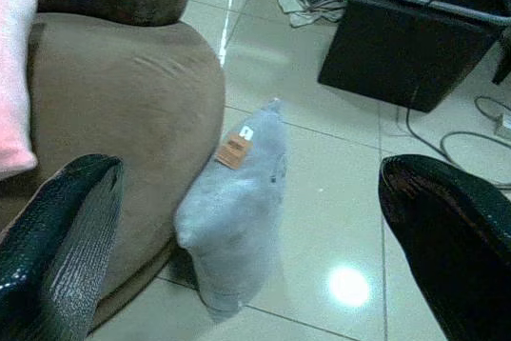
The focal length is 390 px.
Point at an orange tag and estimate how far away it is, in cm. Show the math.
Pixel: (232, 152)
Edges: (225, 165), (240, 136)
Apparent span = sqrt((240 - 225)^2 + (165 - 136)^2) = 33 px
Actual span: about 4.7 cm
Distance from the camera = focal length * actual span / apparent span = 390 * 4.7 / 33 = 55.5 cm
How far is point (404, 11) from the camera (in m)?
1.001
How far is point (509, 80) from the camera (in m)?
1.368
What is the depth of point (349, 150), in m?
1.061
